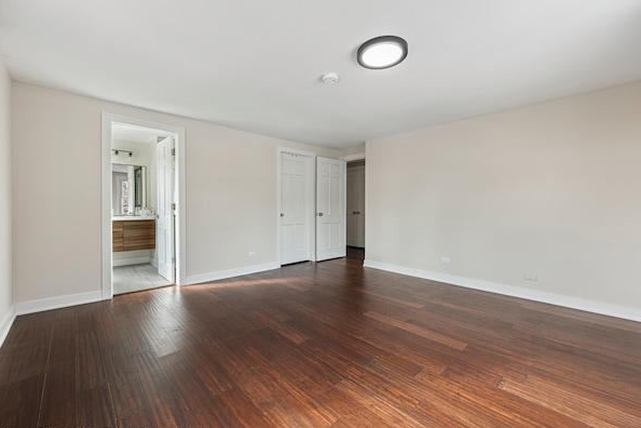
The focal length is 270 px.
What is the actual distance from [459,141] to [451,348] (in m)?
3.01

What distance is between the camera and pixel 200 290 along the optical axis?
11.9ft

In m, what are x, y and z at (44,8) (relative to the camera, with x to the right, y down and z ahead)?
(-1.77, -1.32, 1.66)

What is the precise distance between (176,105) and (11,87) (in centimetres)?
150

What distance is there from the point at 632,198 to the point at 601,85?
1221 mm

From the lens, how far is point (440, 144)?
13.9 ft

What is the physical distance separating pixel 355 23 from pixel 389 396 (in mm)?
2442

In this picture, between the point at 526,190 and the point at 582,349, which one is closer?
the point at 582,349

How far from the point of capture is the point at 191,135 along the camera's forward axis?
3.86 metres

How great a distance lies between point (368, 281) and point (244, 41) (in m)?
3.45

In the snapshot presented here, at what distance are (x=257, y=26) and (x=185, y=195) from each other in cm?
268

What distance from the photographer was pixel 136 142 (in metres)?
5.30

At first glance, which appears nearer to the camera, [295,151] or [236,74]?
[236,74]

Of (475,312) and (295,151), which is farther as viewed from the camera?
(295,151)

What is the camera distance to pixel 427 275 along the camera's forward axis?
14.3ft

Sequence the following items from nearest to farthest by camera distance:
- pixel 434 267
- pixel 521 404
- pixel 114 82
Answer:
1. pixel 521 404
2. pixel 114 82
3. pixel 434 267

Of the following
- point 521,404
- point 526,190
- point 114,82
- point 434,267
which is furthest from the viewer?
point 434,267

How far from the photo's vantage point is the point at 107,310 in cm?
287

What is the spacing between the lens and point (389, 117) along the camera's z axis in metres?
3.82

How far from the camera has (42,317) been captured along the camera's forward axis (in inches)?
105

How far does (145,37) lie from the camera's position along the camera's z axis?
6.42ft

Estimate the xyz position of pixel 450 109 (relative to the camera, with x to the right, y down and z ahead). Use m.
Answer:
(1.70, -1.37, 3.56)

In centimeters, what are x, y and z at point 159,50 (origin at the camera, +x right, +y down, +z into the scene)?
(-131, -132, 212)
